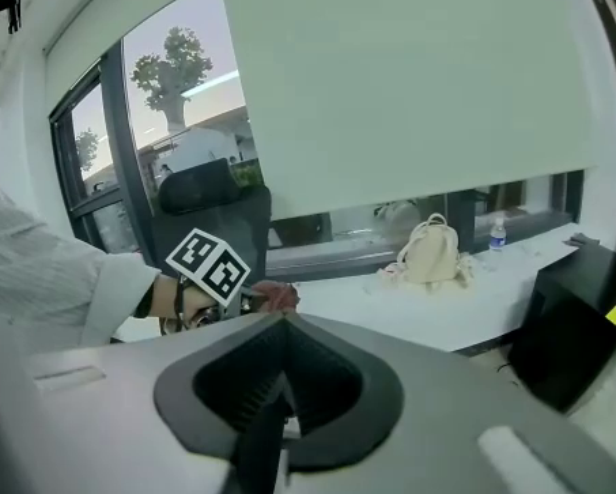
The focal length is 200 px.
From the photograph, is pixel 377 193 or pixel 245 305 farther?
pixel 377 193

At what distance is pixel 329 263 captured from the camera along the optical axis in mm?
1048

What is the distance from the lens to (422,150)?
25.54 inches

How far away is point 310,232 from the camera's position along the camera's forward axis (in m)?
1.185

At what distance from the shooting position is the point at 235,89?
0.646m

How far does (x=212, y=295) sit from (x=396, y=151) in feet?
2.391

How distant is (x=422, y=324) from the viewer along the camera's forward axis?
0.677 m

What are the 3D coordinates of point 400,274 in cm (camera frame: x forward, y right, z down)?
(85.2, 39.1, 12.2)

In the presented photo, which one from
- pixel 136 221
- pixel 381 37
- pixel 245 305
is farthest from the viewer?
pixel 136 221

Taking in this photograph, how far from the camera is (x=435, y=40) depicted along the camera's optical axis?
1.505 ft

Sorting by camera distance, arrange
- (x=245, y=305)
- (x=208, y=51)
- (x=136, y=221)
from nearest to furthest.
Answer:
1. (x=245, y=305)
2. (x=208, y=51)
3. (x=136, y=221)

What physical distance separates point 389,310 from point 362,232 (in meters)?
0.525

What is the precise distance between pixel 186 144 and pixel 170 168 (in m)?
0.179

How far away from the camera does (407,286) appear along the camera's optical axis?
32.39 inches

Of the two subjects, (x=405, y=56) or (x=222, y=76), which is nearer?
(x=405, y=56)

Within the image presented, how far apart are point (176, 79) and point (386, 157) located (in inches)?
40.51

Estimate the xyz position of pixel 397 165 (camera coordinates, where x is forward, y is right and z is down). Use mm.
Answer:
(683, 334, -287)

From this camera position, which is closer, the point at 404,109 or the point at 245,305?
the point at 245,305

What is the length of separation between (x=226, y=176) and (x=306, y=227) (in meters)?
0.606

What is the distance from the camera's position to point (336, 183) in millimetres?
738

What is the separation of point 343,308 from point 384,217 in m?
0.580

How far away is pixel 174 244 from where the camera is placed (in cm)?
71.1

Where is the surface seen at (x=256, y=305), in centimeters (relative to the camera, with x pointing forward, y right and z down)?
(34.5, -8.7, 10.2)
